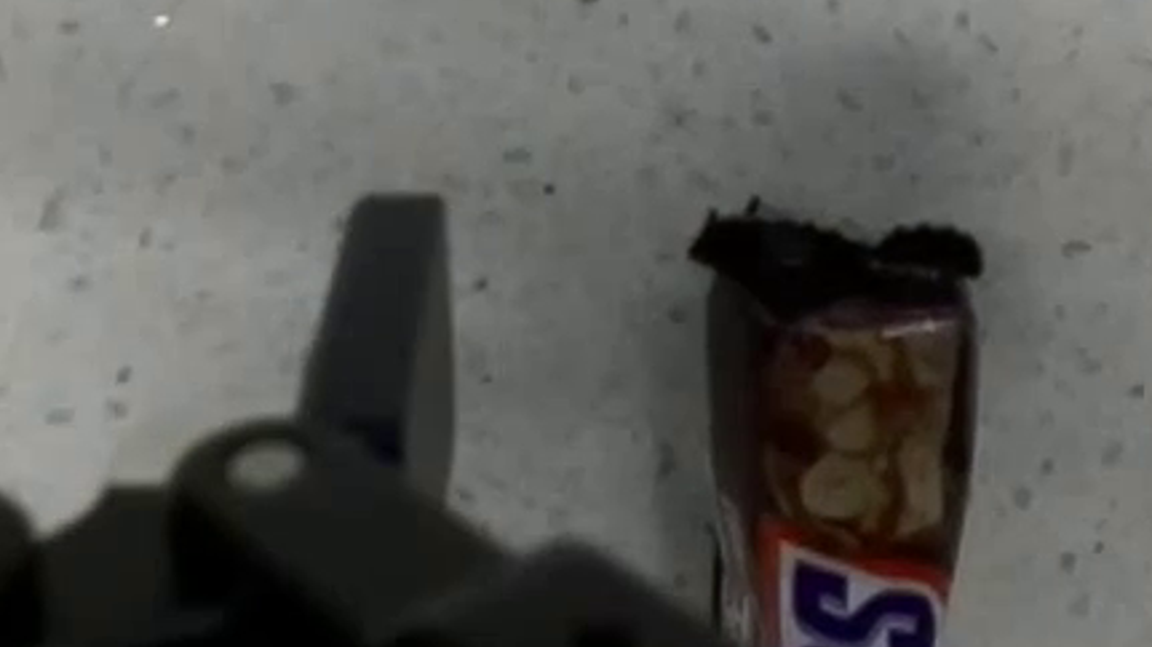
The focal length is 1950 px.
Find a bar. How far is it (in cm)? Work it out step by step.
Position in the image: (853, 437)
Opposite edges: (714, 453), (971, 463)
Span in pixels = √((971 − 714)² + (463 − 453)²) = 257 px
Physical span ≈ 2.9 cm
Depth = focal length × physical span ÷ span in pixels = 1950 × 2.9 ÷ 257 = 22.0 cm
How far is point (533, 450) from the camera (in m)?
0.24
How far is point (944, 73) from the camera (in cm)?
23.1
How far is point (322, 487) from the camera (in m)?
0.11
